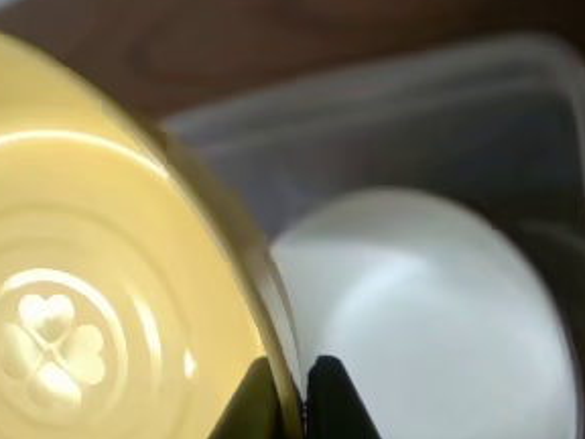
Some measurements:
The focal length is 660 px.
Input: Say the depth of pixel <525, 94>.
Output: 0.249 m, roughly.
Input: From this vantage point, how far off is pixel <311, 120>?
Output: That's 0.306 m.
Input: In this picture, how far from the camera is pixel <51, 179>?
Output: Maybe 0.129 m.
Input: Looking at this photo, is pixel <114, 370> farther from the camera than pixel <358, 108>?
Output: Nope.
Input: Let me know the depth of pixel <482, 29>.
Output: The camera is 0.265 m from pixel <482, 29>.
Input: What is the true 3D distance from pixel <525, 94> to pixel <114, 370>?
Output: ~0.187 m
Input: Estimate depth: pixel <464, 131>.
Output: I'd say 0.260 m.
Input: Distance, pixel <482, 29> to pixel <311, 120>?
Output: 0.086 m or so.
